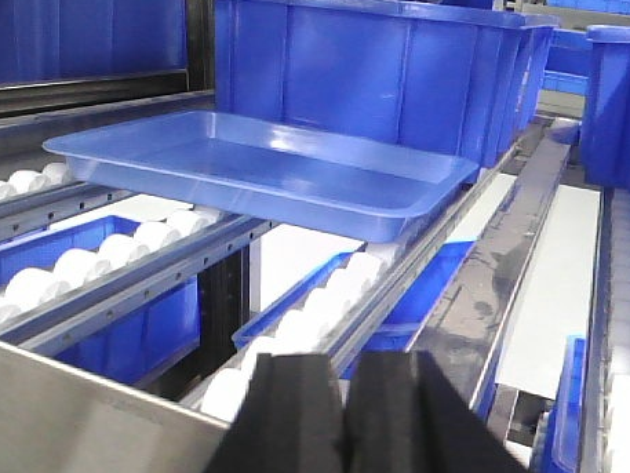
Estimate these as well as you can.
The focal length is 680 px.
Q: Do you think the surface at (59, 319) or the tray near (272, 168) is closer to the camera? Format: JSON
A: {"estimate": "surface at (59, 319)"}
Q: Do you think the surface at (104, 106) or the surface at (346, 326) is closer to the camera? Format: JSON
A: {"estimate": "surface at (346, 326)"}
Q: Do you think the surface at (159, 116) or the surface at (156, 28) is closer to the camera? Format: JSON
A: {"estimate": "surface at (159, 116)"}
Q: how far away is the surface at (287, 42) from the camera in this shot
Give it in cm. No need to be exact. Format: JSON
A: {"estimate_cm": 72}
